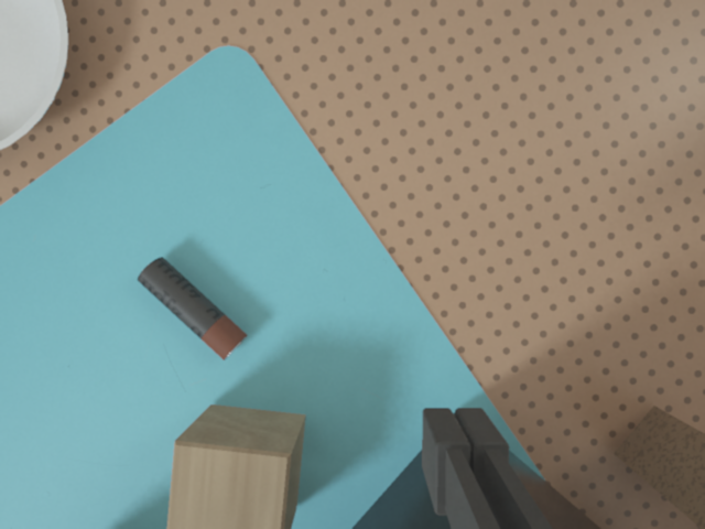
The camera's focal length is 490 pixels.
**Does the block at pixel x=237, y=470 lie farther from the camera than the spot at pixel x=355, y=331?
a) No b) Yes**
a

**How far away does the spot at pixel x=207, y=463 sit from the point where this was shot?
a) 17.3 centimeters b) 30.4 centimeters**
a

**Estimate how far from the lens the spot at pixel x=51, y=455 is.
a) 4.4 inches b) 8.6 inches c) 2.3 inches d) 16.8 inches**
b

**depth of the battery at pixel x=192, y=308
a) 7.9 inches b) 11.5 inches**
a

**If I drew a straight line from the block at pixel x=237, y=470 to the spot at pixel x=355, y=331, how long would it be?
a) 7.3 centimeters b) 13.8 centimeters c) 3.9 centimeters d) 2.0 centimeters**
a

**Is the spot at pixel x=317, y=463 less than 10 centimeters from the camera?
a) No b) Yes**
a

